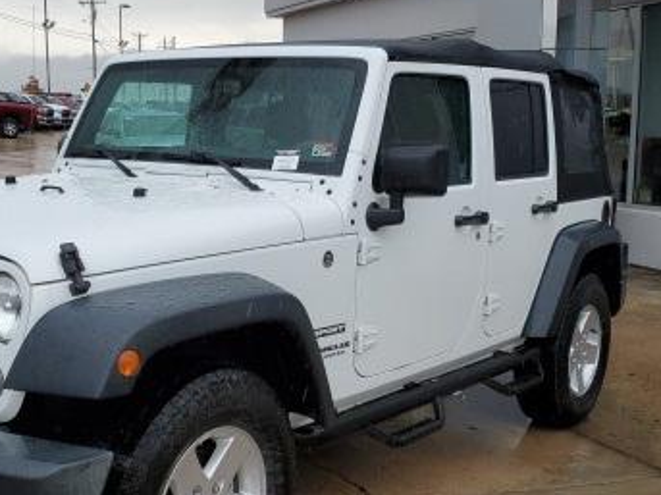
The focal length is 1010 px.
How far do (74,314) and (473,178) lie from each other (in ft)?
6.97

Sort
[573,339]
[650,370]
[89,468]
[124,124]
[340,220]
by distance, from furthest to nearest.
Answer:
[650,370]
[573,339]
[124,124]
[340,220]
[89,468]

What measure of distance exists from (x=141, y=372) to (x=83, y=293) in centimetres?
29

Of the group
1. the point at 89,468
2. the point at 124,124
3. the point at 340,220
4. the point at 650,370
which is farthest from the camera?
the point at 650,370

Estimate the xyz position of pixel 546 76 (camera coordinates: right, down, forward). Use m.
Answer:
(1.04, -0.83, 4.98)

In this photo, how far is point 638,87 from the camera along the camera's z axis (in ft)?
35.6

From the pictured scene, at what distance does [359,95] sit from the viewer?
3634 mm

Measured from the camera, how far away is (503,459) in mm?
4792

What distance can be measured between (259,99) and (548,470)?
2184 millimetres

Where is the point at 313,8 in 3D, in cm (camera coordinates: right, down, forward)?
(-37, -499, 2113)

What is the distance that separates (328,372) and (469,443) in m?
1.78

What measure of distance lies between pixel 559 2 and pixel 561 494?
697 centimetres

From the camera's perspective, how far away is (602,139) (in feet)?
18.5

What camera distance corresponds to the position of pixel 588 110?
17.9ft

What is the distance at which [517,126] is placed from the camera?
4650mm

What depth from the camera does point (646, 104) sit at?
10.8 metres

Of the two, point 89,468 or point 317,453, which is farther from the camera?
point 317,453

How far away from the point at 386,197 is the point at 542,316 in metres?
1.47

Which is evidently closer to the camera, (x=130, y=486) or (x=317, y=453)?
(x=130, y=486)

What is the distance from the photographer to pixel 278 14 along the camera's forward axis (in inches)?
886

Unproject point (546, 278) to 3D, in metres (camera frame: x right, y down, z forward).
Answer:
(1.02, 0.15, 4.88)

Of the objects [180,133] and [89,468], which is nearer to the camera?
[89,468]

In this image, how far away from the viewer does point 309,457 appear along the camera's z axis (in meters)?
4.67
